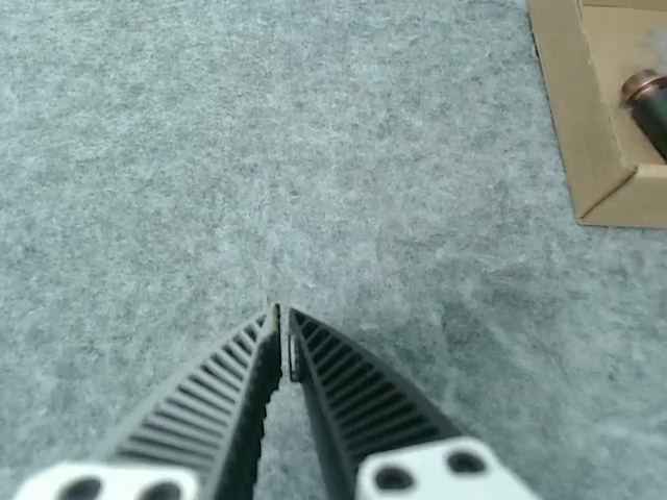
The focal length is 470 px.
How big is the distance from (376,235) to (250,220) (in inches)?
2.02

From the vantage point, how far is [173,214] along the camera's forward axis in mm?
188

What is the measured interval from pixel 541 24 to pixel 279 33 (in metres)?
0.134

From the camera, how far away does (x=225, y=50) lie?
22.9cm

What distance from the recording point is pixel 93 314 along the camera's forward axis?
17.2cm

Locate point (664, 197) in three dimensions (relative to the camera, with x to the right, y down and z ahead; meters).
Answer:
(0.124, -0.021, 0.176)

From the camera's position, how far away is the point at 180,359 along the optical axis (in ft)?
0.554

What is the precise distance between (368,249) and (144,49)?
0.148 m

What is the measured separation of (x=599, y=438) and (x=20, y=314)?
21.1 centimetres

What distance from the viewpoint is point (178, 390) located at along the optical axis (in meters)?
0.094

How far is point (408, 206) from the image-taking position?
19.8cm

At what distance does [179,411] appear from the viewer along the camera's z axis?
0.287ft

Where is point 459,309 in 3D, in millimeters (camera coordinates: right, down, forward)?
(48, 22, 180)

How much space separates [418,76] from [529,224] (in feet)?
0.294

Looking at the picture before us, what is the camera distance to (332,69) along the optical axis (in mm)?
227

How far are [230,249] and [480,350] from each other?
0.334ft

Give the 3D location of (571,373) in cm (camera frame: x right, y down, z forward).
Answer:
(8.6, 4.3, 17.1)

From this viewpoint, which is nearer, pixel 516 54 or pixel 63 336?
pixel 63 336

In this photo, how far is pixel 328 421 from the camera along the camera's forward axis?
88mm

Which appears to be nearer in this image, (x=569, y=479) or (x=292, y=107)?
(x=569, y=479)
